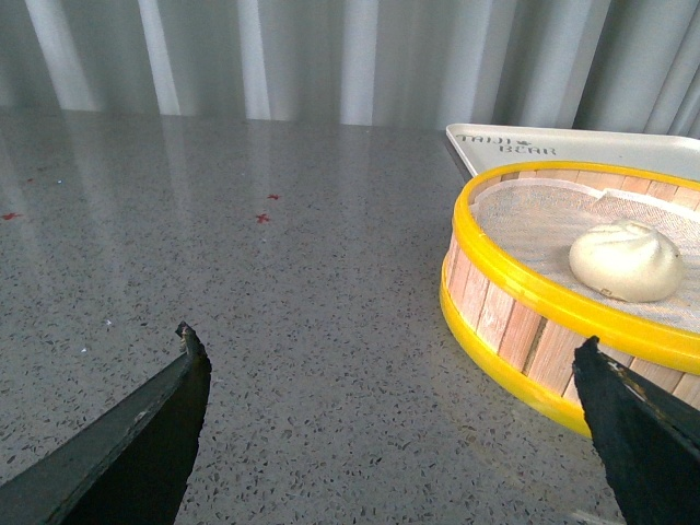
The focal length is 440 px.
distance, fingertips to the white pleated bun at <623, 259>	8.2 in
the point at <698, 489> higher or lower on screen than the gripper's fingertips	lower
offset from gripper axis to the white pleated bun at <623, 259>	right: 5.8 in / down: 2.0 in
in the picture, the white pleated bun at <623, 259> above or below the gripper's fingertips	above
